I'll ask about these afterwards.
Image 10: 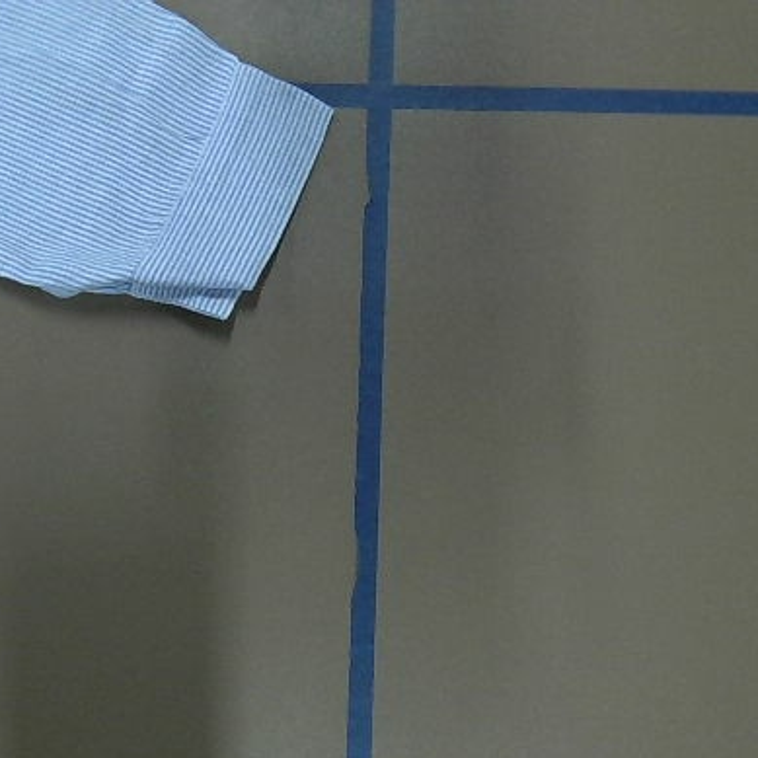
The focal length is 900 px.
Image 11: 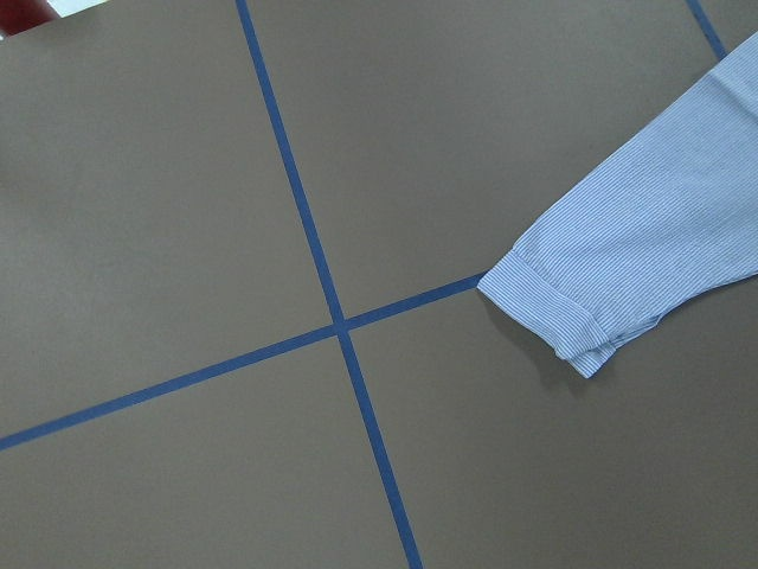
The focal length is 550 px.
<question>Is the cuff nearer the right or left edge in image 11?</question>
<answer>Right</answer>
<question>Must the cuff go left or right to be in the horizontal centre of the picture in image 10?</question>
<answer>Right</answer>
